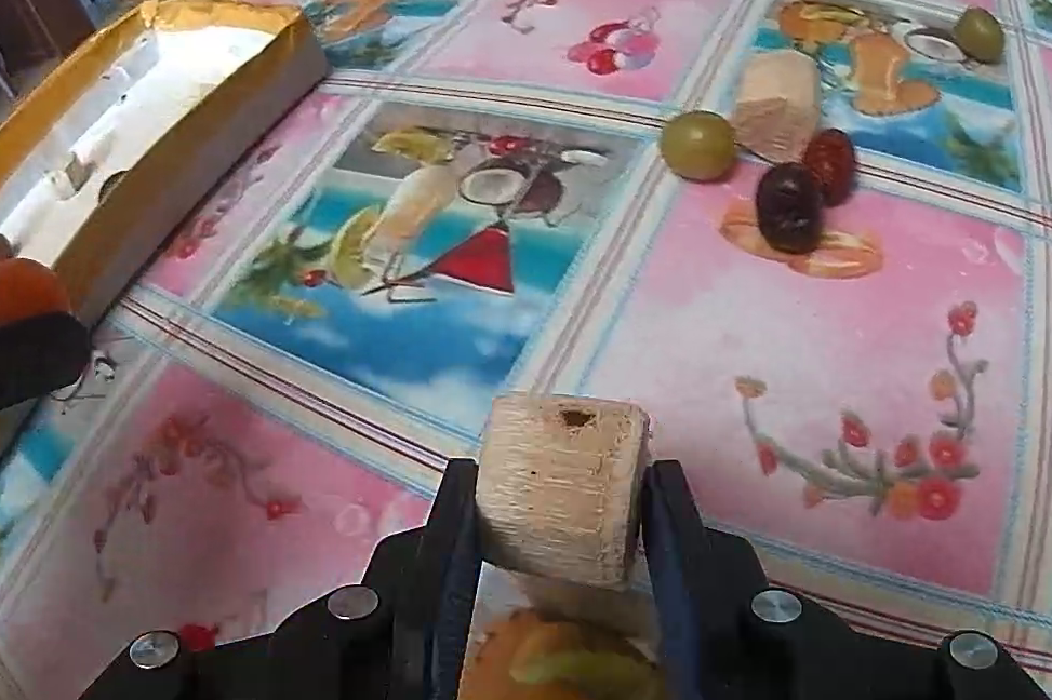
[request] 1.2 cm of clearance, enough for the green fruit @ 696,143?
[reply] No
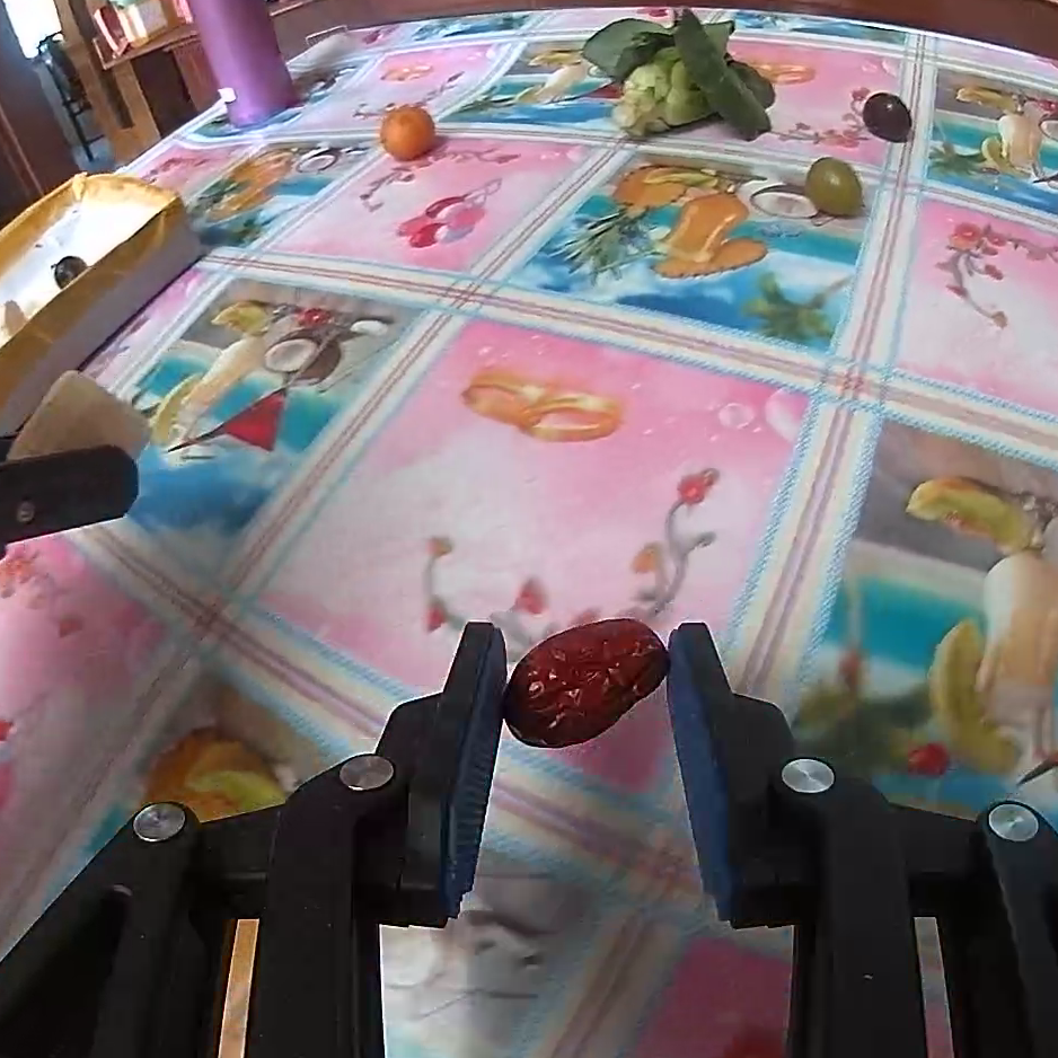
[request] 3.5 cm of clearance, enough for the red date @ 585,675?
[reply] Yes
